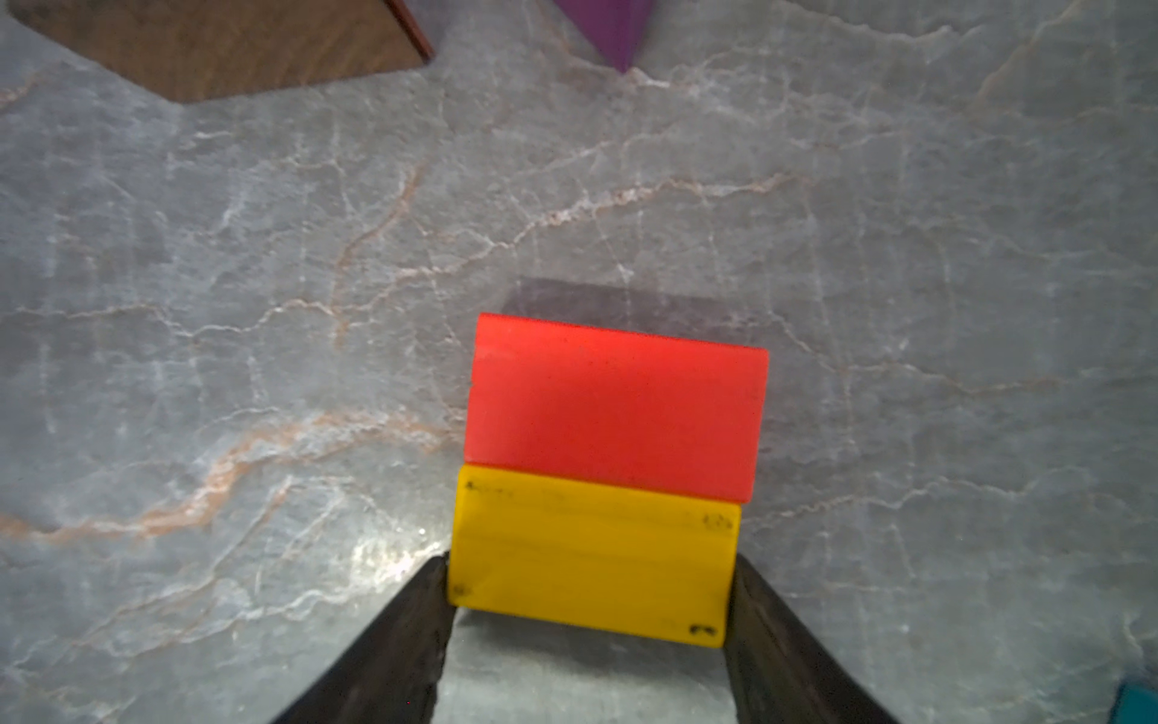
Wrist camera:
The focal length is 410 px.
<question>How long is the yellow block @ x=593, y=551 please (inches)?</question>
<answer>Roughly 2.2 in at its longest.</answer>
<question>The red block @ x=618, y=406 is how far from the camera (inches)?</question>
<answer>The camera is 3.2 in from the red block @ x=618, y=406.</answer>
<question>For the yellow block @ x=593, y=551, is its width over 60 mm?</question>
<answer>No</answer>
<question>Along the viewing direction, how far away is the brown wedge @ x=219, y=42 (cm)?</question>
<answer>It's 8.4 cm away.</answer>
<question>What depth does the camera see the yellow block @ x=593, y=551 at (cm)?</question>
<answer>Looks like 8.2 cm.</answer>
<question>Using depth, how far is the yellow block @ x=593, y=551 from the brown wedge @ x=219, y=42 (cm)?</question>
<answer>My estimate is 12.5 cm.</answer>
